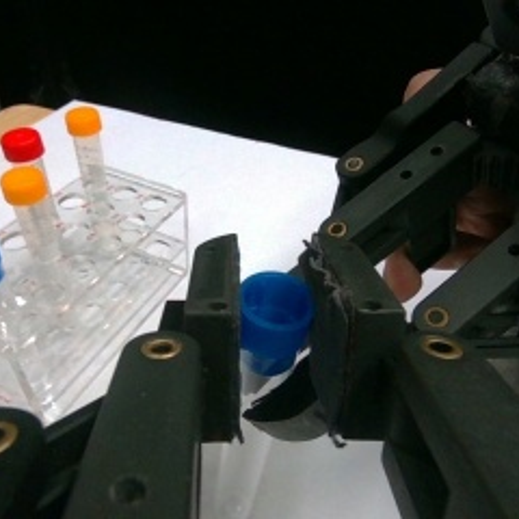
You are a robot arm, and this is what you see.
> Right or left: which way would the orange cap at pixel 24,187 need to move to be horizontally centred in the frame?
Right.
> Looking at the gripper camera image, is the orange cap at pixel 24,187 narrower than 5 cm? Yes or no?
Yes.
